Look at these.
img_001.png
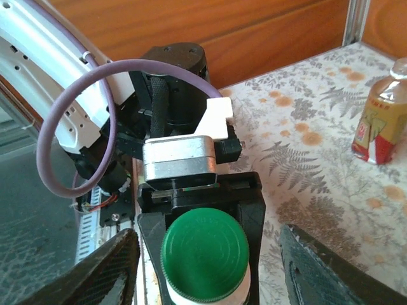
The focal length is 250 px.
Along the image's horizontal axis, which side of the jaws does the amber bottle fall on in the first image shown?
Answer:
right
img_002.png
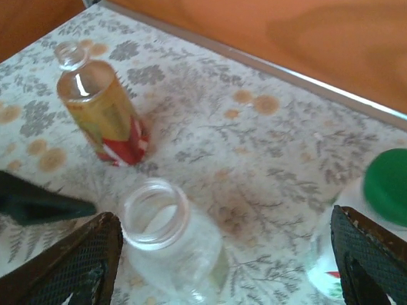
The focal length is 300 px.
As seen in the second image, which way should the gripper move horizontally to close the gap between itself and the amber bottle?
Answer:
left
